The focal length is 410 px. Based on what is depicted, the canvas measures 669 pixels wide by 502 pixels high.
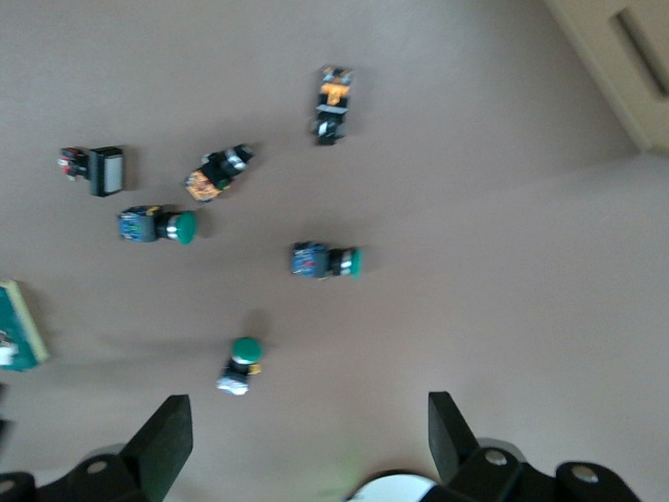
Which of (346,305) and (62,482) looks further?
(346,305)

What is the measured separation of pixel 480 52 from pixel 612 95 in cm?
14.7

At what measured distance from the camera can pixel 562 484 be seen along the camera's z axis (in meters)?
0.094

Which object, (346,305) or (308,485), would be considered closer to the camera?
(346,305)

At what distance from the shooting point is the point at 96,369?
57.1 centimetres

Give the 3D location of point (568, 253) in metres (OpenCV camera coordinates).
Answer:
(0.281, 0.001, 0.489)

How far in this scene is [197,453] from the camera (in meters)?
0.635

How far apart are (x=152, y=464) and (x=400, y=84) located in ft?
1.313

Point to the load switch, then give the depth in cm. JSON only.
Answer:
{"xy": [17, 327], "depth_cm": 51.4}

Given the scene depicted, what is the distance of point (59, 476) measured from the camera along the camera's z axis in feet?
2.163

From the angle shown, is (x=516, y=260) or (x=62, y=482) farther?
(x=516, y=260)

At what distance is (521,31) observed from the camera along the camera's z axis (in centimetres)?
39.6

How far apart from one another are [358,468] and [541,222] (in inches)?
18.29

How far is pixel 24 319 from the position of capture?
0.525 m

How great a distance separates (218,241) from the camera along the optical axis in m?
0.490

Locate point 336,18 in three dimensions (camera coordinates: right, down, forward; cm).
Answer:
(-0.1, -23.0, 39.4)

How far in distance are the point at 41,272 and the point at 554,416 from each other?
0.737 meters

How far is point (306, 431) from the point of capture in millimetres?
612
